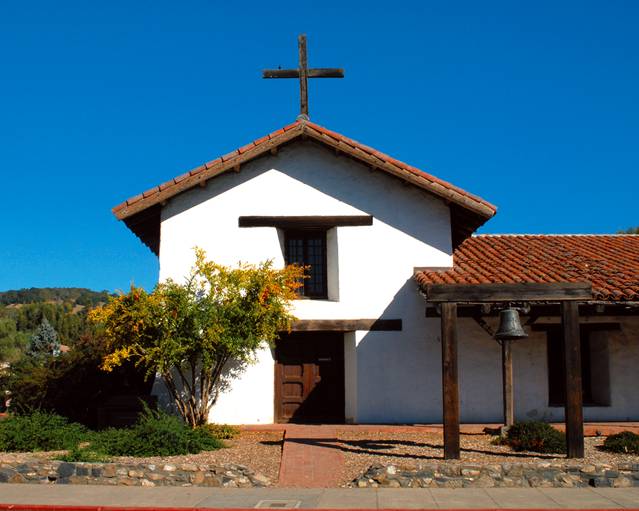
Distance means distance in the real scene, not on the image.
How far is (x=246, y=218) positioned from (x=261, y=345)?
2.79 meters

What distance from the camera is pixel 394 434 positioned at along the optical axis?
33.3ft

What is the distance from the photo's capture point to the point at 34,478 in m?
7.05

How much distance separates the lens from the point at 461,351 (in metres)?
11.4

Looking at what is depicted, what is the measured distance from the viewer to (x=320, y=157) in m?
12.0

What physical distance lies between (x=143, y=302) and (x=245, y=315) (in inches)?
73.3

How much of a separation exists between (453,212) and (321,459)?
6.51 meters

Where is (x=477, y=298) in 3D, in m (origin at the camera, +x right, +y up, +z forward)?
(2.40, -0.66, 8.00)

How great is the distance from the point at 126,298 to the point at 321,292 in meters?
4.32

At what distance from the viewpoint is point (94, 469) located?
276 inches

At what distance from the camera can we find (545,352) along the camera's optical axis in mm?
11578

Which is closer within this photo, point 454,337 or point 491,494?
point 491,494

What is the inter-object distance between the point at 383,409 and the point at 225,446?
143 inches

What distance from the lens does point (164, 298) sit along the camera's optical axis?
32.6ft

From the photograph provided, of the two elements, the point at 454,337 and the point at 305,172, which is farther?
the point at 305,172

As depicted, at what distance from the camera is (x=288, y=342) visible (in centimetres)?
1191

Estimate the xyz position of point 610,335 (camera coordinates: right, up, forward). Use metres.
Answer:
(6.53, -1.79, 11.80)

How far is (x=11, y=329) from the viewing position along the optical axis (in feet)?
155

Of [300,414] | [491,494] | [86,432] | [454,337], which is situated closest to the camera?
[491,494]

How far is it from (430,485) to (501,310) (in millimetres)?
2773

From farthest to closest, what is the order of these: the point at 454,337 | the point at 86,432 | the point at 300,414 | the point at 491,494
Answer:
the point at 300,414
the point at 86,432
the point at 454,337
the point at 491,494

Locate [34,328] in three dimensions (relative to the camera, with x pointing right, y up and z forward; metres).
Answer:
(-34.70, -8.91, 64.19)

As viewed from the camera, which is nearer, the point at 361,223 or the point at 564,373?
the point at 564,373
